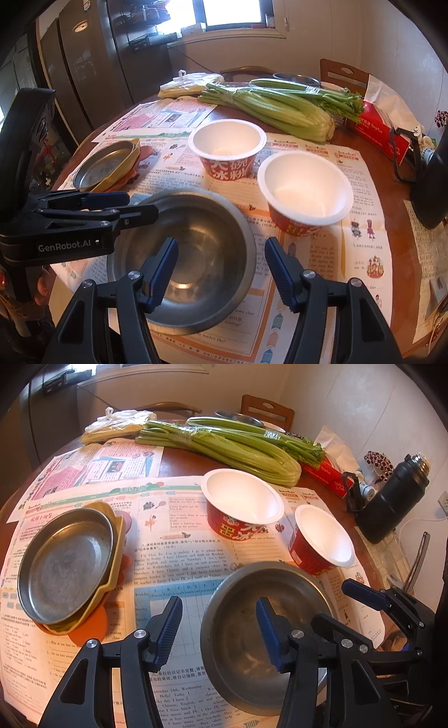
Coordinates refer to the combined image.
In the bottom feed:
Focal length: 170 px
What's the z-distance of the yellow dish at [115, 560] from the camera?
Answer:
0.119 m.
depth from camera for the orange plate at [92, 633]
Answer:
0.105 m.
Distance of the spot at pixel [191, 468] from camera < 0.7 m?
Answer:
Yes.
Checking: how far is the steel bowl at [252, 633] from my camera right now?
Answer:
0.163 m.
